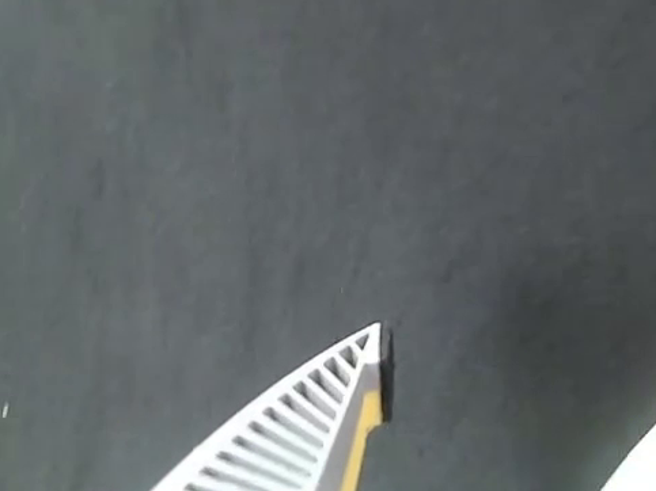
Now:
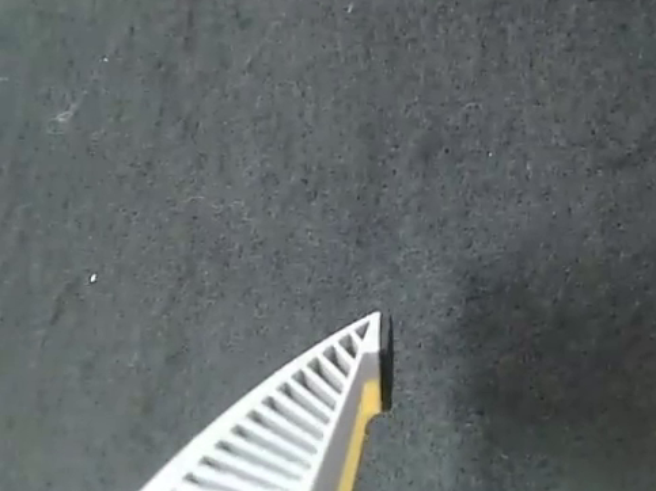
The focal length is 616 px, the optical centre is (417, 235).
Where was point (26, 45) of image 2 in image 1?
out of view
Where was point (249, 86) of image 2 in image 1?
[147, 216]
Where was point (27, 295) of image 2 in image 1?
out of view
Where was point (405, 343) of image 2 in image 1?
hidden
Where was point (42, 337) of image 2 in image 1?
out of view
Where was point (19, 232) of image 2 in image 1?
out of view
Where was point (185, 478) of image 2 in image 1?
on the gripper
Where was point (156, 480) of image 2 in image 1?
on the gripper
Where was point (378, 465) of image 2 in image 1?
out of view
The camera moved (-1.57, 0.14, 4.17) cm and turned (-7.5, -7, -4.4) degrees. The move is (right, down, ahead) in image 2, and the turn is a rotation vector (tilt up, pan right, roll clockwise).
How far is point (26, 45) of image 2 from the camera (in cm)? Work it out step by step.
Match in image 1: out of view, so can't triangulate
Depth ≈ 19.2 cm
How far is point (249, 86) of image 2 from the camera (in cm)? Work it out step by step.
Match in image 1: (147, 216)
Lens distortion: small
With the camera's turn undone = (147, 216) rotated by (7.5, 7, 4.4) degrees = (235, 120)
Parallax in y = 120 − 86 = 34 px
Pixels from centre = 120 − 235 = -115 px
Depth = (focal length × move down − pixels from centre × move ahead) ÷ parallax = (616 × 0.14 − (-115) × 4.17) ÷ 34 = (86.24 − (-479.55)) ÷ 34 = 565.79 ÷ 34 = 16.6 cm
